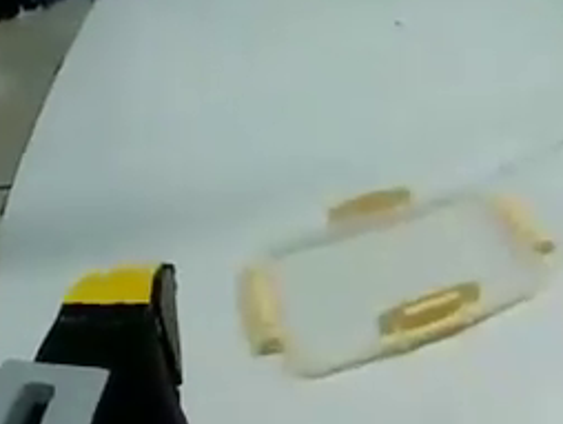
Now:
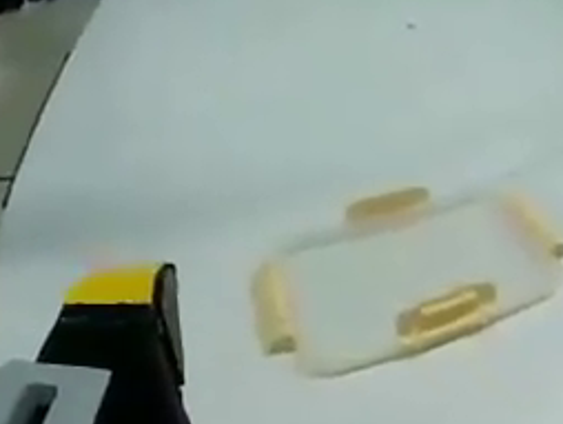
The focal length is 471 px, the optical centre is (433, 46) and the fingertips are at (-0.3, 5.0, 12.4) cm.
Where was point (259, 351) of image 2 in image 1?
[248, 353]
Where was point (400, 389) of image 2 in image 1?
[387, 389]
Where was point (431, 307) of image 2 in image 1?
[413, 307]
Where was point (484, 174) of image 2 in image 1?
[473, 170]
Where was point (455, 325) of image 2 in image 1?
[437, 324]
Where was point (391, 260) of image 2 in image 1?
[375, 261]
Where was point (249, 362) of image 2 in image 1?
[239, 363]
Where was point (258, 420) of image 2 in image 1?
[249, 421]
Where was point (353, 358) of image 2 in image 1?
[339, 359]
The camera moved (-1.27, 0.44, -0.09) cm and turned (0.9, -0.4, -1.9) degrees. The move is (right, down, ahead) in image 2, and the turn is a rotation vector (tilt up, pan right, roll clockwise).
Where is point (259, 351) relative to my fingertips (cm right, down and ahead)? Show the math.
In image 1: (248, 353)
Lens distortion: too large to triangulate
Depth by eye ~ 21.9 cm
Right of the camera ~ -10.1 cm
Down from the camera ~ 17.8 cm
Offset = (right, down, depth) - fingertips = (-10.1, 17.8, 21.9) - (-0.3, 5.0, 12.4) = (-9.8, 12.8, 9.5) cm
Would the fingertips close on that exact spot? no
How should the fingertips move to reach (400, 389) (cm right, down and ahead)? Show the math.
In image 1: (387, 389)
Lens distortion: too large to triangulate
Depth by eye ~ 20.5 cm
Right of the camera ~ -1.8 cm
Down from the camera ~ 18.5 cm
Offset = (right, down, depth) - fingertips = (-1.8, 18.5, 20.5) - (-0.3, 5.0, 12.4) = (-1.5, 13.5, 8.1) cm
Would the fingertips close on that exact spot? no
